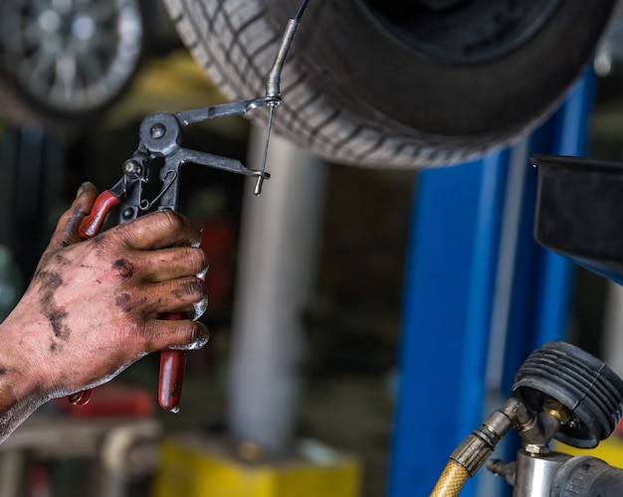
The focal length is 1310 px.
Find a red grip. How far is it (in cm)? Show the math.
Position in the image: (171, 374)
Opposite edges: (170, 411), (174, 312)
Span in pixels = sqrt((174 - 170)**2 + (411 - 312)**2) = 99 px
Actual span ~ 6.0 cm
Distance = focal length * actual span / span in pixels = 1310 * 6.0 / 99 = 79.4 cm
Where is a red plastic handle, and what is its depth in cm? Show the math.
Position in the image: (91, 232)
Opposite edges: (77, 405), (103, 192)
Span in pixels = sqrt((103 - 77)**2 + (405 - 192)**2) = 215 px
Actual span ~ 13.1 cm
Distance = focal length * actual span / span in pixels = 1310 * 13.1 / 215 = 79.8 cm
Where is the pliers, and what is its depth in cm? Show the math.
Position in the image: (167, 198)
Opposite edges: (84, 404), (185, 111)
Span in pixels = sqrt((185 - 84)**2 + (404 - 111)**2) = 310 px
Actual span ~ 18.7 cm
Distance = focal length * actual span / span in pixels = 1310 * 18.7 / 310 = 79.0 cm
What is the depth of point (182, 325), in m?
0.771
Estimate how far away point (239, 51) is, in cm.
92.4
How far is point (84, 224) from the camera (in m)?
0.804
